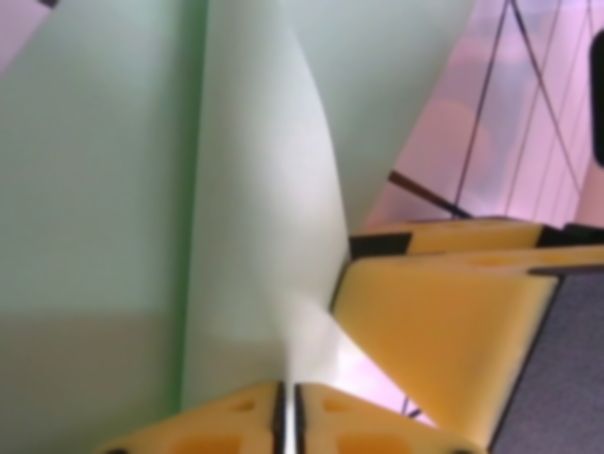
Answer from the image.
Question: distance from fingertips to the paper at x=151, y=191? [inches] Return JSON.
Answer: {"estimate_in": 2.0}

